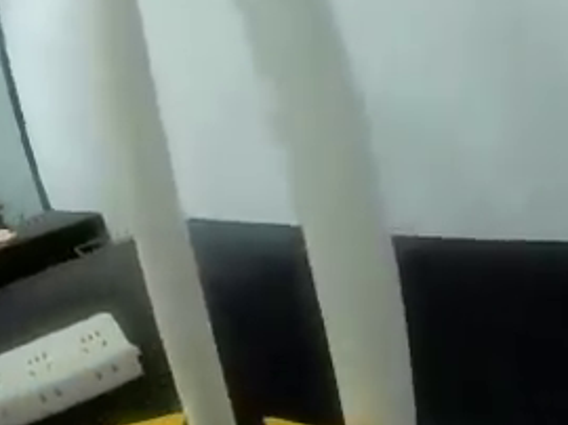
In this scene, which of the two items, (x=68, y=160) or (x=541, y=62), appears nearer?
(x=541, y=62)

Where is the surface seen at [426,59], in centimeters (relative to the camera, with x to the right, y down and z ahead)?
(14.1, -14.7, 40.2)

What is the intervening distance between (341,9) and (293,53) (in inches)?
16.72

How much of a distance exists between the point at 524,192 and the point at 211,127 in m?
0.515

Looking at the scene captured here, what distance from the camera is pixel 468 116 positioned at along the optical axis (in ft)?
1.275

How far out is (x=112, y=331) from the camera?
304mm

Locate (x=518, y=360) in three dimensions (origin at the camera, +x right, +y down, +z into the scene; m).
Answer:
(0.128, 0.078, 0.206)

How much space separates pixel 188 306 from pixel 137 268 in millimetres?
539

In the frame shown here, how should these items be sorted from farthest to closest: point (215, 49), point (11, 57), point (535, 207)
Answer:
point (11, 57) > point (215, 49) > point (535, 207)

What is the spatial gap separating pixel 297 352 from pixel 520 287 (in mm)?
163

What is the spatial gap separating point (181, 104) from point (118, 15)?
2.447ft

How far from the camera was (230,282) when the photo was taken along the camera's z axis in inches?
17.68

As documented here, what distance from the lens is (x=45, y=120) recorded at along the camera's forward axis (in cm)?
175.8

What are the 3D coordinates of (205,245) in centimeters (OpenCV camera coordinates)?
(-11.3, 4.7, 63.0)

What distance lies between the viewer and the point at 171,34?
2.381 feet

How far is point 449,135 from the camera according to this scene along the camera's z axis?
1.352 ft

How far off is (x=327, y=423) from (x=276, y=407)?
0.035 meters

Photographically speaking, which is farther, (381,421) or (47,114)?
(47,114)

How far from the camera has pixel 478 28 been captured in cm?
34.6

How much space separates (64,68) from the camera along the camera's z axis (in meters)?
1.300

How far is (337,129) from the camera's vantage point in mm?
80

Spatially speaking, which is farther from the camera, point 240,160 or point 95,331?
point 240,160

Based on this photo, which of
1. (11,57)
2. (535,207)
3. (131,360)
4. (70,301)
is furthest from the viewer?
(11,57)
